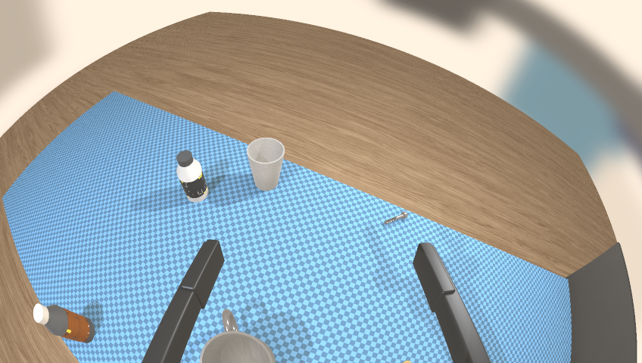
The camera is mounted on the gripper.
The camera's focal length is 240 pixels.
To be level with the bolt at (402, 215), the gripper must still advance 12.9 inches.
Only counting the approach direction, the mug at (235, 345) is forward of the fingertip plane by 2.7 inches.
Distance from the fingertips to the bottle at (191, 177): 14.5 inches.
